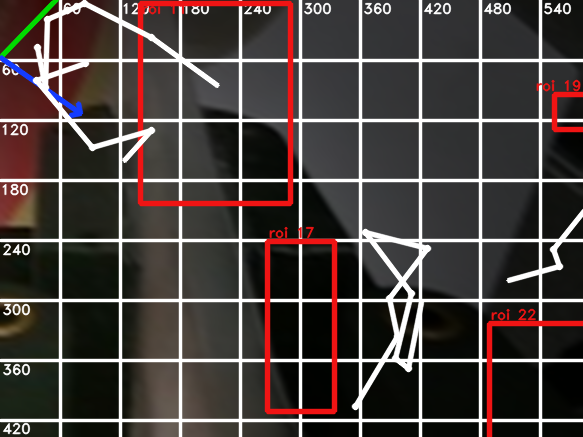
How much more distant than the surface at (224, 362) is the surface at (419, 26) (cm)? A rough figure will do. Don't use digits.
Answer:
thirty-seven centimetres
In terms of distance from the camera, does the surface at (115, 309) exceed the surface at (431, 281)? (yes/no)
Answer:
no
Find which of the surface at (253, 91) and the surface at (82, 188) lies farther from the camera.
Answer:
the surface at (253, 91)
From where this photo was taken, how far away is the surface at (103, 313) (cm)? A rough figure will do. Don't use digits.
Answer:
eight centimetres
